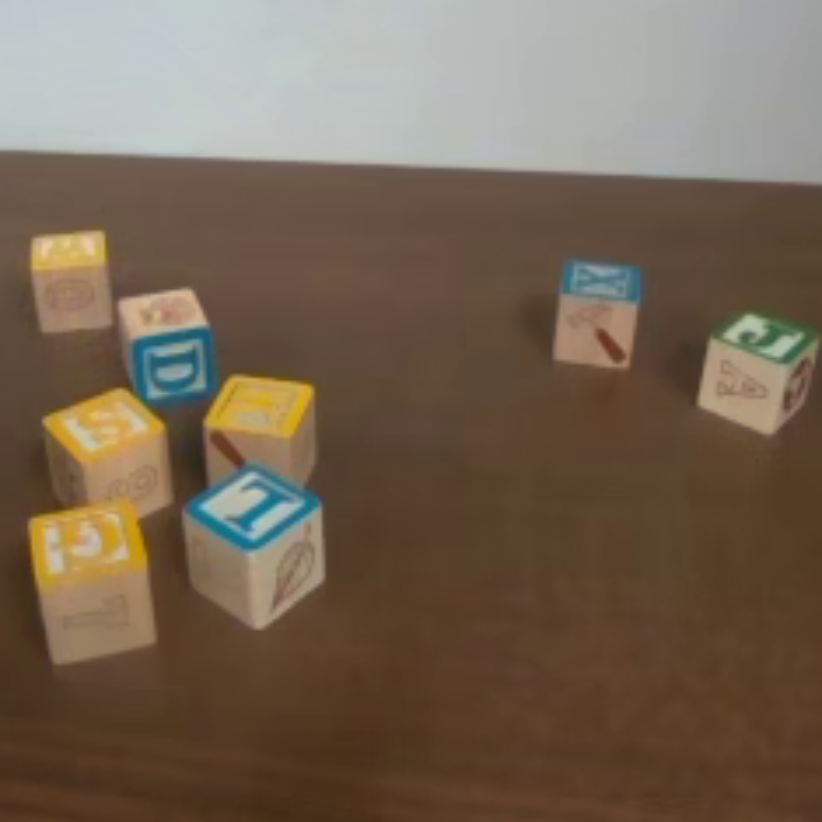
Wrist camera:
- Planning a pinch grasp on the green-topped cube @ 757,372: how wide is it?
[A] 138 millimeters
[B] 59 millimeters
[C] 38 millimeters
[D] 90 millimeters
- [C] 38 millimeters
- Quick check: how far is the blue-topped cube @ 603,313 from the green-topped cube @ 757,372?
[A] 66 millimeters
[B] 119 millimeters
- [A] 66 millimeters
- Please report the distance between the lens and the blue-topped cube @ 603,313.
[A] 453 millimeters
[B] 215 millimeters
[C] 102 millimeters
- [A] 453 millimeters
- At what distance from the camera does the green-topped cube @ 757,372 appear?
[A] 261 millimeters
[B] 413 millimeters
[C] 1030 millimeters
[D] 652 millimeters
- [B] 413 millimeters
